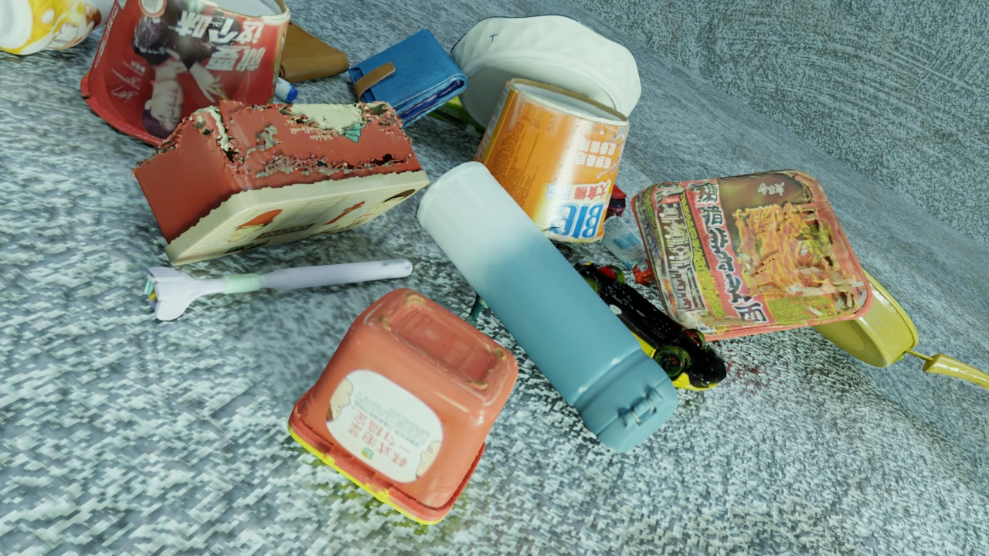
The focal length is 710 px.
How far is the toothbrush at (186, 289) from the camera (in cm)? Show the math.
Opposite edges: (146, 284), (409, 274)
Physical size parallel to the image plane: about 16.2 cm
Size in pixels = sqrt((409 - 146)^2 + (284 - 274)^2) = 263 px
Depth = focal length * physical size / size in pixels = 710 * 16.2 / 263 = 43.7 cm
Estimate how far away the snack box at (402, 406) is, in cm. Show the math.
Opposite edges: (465, 321), (354, 483)
Physical size parallel to the image plane: about 9.6 cm
Size in pixels = sqrt((465 - 354)^2 + (483 - 321)^2) = 196 px
Depth = focal length * physical size / size in pixels = 710 * 9.6 / 196 = 34.8 cm
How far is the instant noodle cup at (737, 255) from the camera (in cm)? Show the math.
Opposite edges: (652, 268), (848, 239)
Physical size parallel to the image plane: about 18.3 cm
Size in pixels = sqrt((848 - 652)^2 + (268 - 239)^2) = 198 px
Depth = focal length * physical size / size in pixels = 710 * 18.3 / 198 = 65.6 cm
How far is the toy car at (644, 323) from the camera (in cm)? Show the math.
Opposite edges: (607, 265), (711, 387)
Physical size parallel to the image plane: about 12.9 cm
Size in pixels = sqrt((711 - 607)^2 + (387 - 265)^2) = 160 px
Depth = focal length * physical size / size in pixels = 710 * 12.9 / 160 = 57.2 cm
